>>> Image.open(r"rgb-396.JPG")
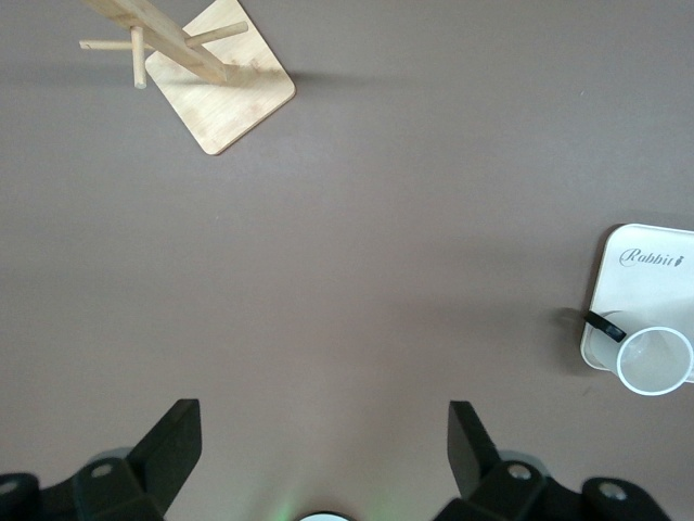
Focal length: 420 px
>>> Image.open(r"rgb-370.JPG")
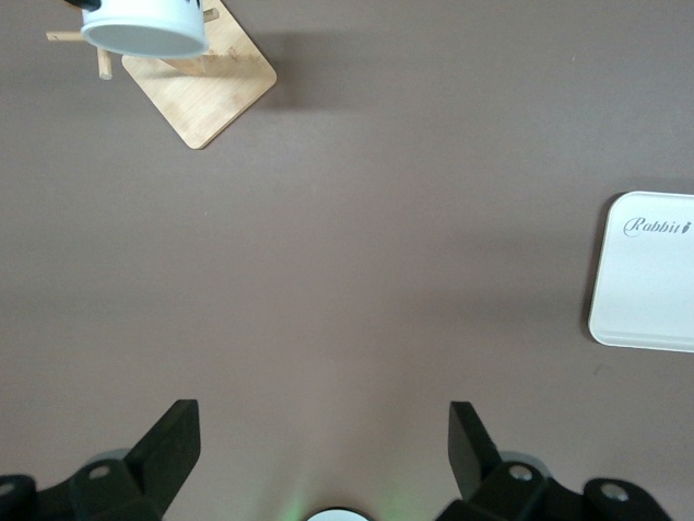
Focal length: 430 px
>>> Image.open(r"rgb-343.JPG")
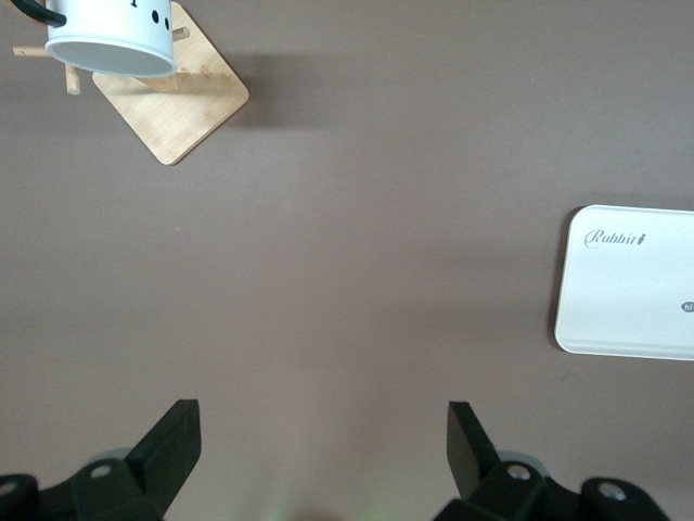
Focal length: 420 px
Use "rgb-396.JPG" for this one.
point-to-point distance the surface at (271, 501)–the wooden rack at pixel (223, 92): 66.1 centimeters
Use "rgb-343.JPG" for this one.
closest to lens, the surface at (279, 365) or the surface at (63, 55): the surface at (63, 55)
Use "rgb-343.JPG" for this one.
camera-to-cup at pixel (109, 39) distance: 30.5 centimeters
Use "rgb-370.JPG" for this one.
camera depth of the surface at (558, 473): 65.7 centimeters
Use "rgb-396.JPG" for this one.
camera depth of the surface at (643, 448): 65.9 centimeters
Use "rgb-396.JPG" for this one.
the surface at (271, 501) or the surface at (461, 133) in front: the surface at (461, 133)
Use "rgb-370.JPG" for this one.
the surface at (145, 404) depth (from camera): 69.0 centimeters
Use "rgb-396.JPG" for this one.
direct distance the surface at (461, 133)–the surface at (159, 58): 43.8 centimeters
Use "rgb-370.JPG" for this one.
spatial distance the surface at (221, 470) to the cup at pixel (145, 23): 65.7 centimeters
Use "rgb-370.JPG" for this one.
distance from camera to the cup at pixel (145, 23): 31.1 centimeters
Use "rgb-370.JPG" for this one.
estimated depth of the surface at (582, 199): 58.2 centimeters
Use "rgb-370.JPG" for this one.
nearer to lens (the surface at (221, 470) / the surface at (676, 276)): the surface at (676, 276)
